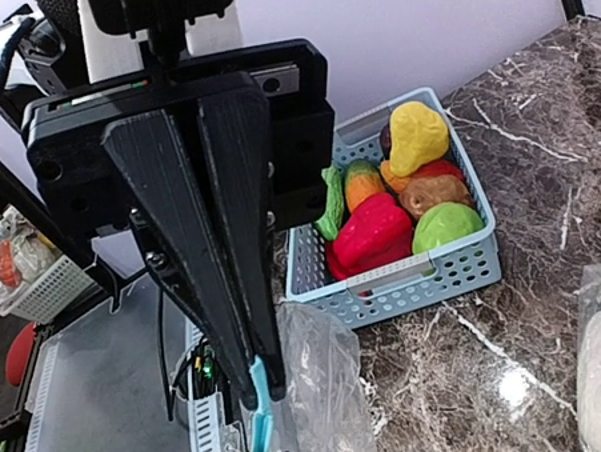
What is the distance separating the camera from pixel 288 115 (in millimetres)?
152

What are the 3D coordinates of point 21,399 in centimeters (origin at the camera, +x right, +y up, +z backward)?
(-53.3, -33.5, -72.2)

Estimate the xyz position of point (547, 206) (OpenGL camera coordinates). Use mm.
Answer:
(269, 23, -450)

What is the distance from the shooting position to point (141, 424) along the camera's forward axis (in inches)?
20.73

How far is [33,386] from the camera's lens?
72.9cm

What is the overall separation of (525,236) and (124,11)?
45.0 centimetres

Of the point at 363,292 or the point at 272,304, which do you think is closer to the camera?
the point at 272,304

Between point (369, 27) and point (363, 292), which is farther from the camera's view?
point (369, 27)

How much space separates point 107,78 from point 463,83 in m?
0.71

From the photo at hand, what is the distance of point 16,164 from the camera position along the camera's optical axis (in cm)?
64.7

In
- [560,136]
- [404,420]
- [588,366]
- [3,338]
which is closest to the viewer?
[588,366]

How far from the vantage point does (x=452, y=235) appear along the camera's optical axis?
0.40m

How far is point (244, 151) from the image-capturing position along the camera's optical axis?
0.377 ft

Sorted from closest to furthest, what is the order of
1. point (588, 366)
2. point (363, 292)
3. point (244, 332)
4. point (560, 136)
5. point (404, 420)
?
point (244, 332)
point (588, 366)
point (404, 420)
point (363, 292)
point (560, 136)

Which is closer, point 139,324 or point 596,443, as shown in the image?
point 596,443

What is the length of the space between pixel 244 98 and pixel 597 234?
1.363 ft

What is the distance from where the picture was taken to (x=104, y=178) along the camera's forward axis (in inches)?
5.30

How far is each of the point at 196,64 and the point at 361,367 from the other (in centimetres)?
37.2

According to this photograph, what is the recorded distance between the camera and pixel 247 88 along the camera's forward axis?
0.12 metres

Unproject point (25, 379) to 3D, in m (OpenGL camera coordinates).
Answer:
(-0.549, -0.309, -0.767)

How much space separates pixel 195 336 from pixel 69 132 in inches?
20.55

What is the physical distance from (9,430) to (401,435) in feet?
2.25

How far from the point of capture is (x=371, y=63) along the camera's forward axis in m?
0.68
